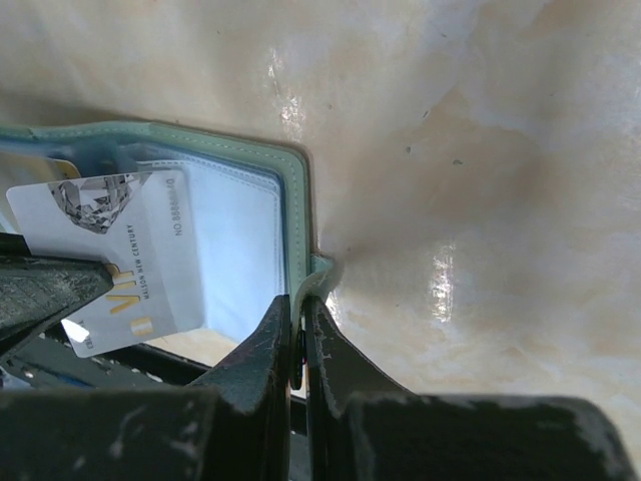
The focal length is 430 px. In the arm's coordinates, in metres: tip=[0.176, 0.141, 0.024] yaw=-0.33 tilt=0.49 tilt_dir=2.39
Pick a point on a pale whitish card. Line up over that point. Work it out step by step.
Pale whitish card: pixel (113, 219)
Going straight down, the gripper lands at: (314, 284)
Offset right in the image ≈ -0.070 m
Offset up in the image ≈ 0.018 m
Image right, in the arm's axes = (cos(yaw), sin(yaw)) = (cos(-0.33), sin(-0.33)) = (0.946, -0.324)
Image up, in the arm's axes = (-sin(yaw), cos(yaw)) = (0.324, 0.946)
Move = offset right · image right + offset up · image up = -0.070 · (0.946, -0.324) + 0.018 · (0.324, 0.946) = (-0.060, 0.040) m
Target = tip + move = (0.176, 0.141) + (-0.060, 0.040) = (0.116, 0.181) m
Distance to move = √((-0.060)² + 0.040²) = 0.072 m
Already lined up (within 0.02 m)? 0.072 ≥ 0.02, so no
